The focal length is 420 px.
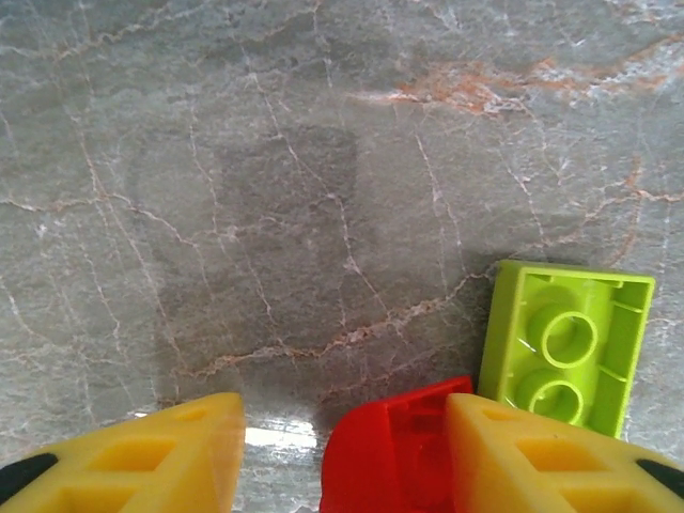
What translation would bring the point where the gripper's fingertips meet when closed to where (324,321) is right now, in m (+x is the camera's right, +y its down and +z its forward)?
(-0.004, -0.020, 0.004)

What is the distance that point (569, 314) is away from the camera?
9.1cm

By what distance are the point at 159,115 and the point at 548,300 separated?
0.093m

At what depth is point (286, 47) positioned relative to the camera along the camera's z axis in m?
0.086

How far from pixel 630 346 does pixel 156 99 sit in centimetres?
11.4

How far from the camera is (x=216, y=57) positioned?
0.279 ft

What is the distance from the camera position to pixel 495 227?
0.098 meters

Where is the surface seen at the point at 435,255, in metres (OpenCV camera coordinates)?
(0.023, 0.000, 0.098)

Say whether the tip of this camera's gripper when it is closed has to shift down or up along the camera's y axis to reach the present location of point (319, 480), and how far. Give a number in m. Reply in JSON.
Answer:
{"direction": "down", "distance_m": 0.021}

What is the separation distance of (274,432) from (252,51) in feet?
0.281

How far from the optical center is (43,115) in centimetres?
8.3

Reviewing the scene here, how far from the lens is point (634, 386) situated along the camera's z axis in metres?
0.110

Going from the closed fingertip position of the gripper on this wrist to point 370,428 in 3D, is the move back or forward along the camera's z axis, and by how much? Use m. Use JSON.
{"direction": "back", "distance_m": 0.017}

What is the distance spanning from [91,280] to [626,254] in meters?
0.126

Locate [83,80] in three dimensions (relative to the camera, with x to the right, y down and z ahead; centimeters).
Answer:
(-5.0, -3.5, 8.3)

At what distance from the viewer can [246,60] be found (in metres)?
0.086

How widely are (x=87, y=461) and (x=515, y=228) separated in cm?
9.5

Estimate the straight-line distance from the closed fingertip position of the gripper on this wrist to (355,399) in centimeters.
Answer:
0.9

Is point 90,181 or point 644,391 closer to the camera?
point 90,181

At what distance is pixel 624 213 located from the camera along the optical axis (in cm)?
10.1

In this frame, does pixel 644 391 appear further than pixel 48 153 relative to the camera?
Yes

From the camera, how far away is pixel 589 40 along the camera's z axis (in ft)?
0.306

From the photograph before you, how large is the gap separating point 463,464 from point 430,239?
4.7cm

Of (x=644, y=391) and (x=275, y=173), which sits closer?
(x=275, y=173)

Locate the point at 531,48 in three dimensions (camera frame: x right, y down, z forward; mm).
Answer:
(43, -46, 92)
